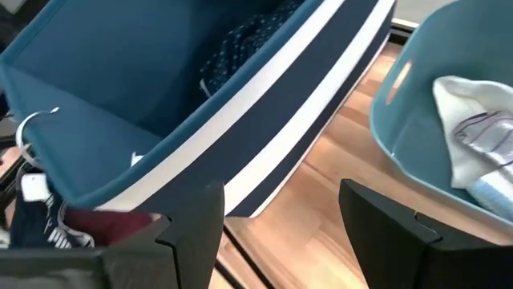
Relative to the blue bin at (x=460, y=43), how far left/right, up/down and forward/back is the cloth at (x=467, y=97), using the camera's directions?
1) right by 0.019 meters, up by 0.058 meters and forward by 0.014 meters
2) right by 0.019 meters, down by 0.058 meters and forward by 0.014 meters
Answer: 2)
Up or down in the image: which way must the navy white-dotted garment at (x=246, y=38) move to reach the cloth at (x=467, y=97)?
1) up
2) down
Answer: 2)
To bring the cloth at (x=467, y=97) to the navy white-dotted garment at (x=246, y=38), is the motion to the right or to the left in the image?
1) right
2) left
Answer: 2)
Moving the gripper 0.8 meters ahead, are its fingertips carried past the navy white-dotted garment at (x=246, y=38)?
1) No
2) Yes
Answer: 2)
